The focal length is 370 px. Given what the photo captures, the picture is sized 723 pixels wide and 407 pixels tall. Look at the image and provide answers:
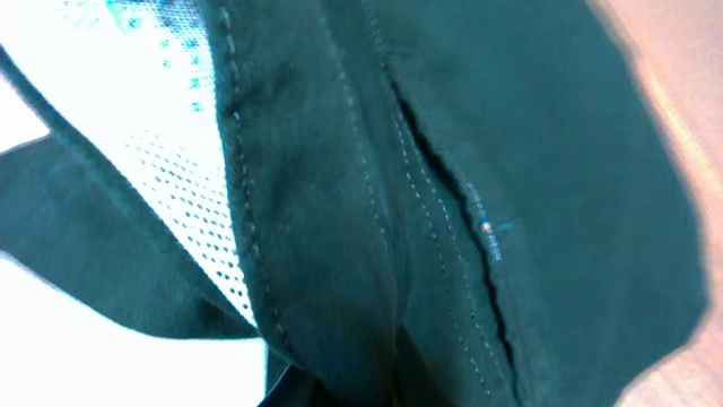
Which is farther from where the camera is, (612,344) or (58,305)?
(612,344)

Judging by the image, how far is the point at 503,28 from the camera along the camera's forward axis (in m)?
0.295

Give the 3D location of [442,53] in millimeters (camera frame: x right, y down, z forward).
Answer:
(63, -119, 289)

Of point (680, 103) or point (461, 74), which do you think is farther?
point (680, 103)

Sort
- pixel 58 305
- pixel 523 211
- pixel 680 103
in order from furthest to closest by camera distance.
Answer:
pixel 680 103
pixel 523 211
pixel 58 305

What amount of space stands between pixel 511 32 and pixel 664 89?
147 millimetres

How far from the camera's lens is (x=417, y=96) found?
28.1 cm

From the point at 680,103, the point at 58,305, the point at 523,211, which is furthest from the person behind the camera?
the point at 680,103

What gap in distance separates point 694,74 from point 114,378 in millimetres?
494

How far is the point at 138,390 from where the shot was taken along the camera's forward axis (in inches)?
7.86

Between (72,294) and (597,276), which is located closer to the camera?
(72,294)

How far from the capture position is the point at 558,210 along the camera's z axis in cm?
29.3

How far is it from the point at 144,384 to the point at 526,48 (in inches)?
13.98

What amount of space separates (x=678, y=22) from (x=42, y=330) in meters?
0.519

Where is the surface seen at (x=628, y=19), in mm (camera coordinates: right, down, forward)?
(226, -157, 307)

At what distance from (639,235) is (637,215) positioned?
0.017m

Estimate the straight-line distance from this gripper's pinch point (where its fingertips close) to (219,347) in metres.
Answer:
0.152

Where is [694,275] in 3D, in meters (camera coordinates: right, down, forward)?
(0.285, 0.061, 0.312)

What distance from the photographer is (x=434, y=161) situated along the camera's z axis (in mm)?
277

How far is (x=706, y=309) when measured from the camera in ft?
1.018

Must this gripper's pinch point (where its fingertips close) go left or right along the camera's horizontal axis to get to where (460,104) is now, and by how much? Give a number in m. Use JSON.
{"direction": "right", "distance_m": 0.078}

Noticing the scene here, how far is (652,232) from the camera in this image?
1.002 feet

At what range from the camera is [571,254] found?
291 millimetres

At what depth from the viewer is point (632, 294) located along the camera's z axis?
0.298 meters

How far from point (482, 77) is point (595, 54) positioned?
0.330 ft

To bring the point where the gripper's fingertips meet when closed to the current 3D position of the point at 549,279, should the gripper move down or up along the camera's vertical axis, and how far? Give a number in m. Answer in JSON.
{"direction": "down", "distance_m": 0.025}

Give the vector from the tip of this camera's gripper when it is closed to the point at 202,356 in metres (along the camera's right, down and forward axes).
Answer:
(-0.091, 0.054, 0.115)
